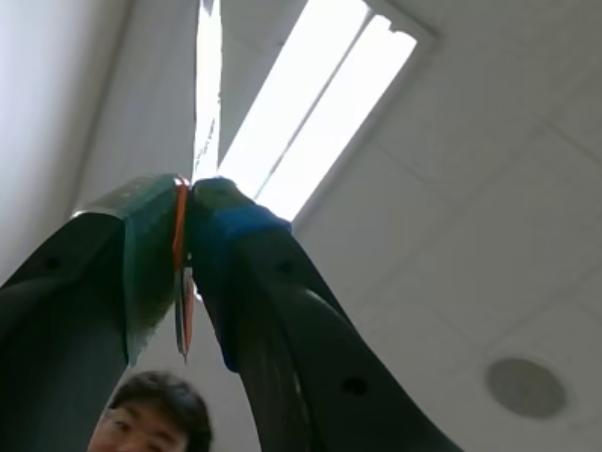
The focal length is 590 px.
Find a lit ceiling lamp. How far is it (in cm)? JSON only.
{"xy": [324, 102], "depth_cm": 149.6}
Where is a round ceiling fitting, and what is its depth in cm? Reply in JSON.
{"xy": [525, 387], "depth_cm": 155.3}
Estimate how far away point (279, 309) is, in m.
0.079
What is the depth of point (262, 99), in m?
1.592
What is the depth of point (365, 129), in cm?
144.5
